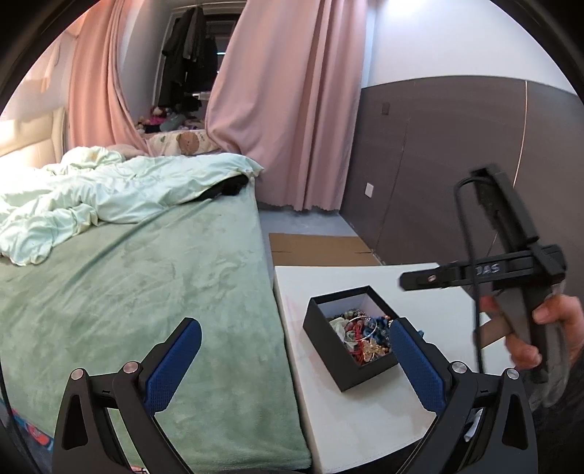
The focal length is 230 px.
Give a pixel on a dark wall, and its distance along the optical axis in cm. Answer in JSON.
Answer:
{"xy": [456, 164], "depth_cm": 74.0}

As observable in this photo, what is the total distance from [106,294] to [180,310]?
153mm

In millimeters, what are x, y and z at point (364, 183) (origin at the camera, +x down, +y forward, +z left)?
(-517, 1558, -528)

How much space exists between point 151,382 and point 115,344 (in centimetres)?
25.7

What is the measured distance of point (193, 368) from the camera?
228 mm

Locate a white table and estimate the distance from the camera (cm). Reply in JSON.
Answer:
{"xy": [365, 419], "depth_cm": 19.3}

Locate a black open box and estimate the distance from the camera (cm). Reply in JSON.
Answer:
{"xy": [343, 365], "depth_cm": 22.0}

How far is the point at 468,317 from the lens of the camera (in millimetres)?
352

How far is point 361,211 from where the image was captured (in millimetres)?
1624

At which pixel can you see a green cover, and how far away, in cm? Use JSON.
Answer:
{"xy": [146, 292], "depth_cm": 31.4}

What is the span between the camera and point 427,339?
0.307 metres

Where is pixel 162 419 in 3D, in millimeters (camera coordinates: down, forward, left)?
(177, 159, 140)

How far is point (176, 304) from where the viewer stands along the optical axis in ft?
1.009

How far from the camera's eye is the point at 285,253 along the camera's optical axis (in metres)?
1.331

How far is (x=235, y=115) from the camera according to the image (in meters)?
1.317

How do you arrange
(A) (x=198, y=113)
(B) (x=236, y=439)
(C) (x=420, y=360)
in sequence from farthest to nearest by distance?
(A) (x=198, y=113) → (B) (x=236, y=439) → (C) (x=420, y=360)

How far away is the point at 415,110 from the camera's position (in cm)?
92.8

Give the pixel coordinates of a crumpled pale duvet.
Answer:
[91,197]

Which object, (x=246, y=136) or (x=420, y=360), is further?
(x=246, y=136)

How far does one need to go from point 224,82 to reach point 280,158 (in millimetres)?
735

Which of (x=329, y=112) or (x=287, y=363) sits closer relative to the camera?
(x=287, y=363)

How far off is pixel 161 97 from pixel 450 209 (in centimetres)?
238.6
